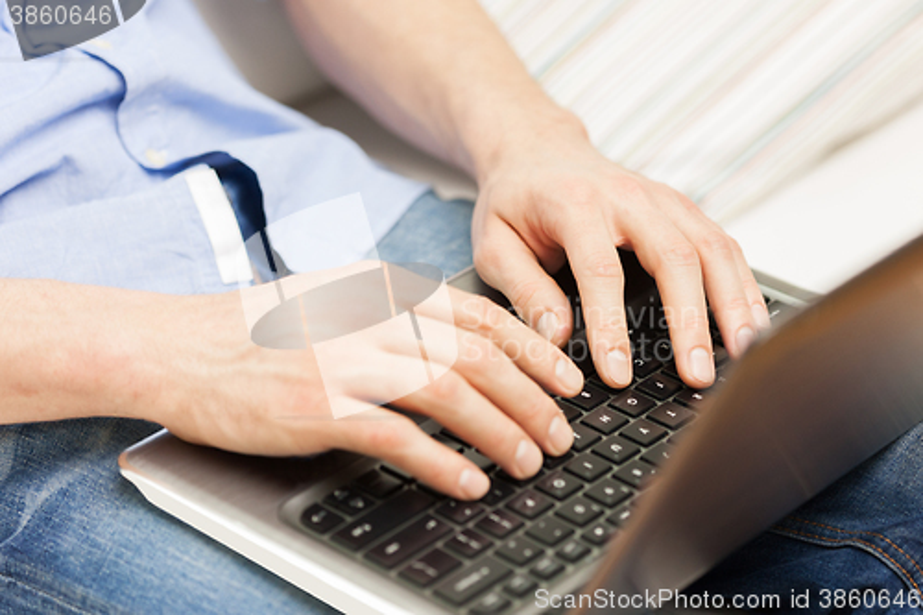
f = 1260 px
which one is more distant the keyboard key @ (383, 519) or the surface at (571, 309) The surface at (571, 309)
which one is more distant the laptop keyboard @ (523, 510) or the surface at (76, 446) The surface at (76, 446)
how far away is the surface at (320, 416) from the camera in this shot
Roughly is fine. 57 centimeters
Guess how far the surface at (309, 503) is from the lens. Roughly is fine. 56 centimeters
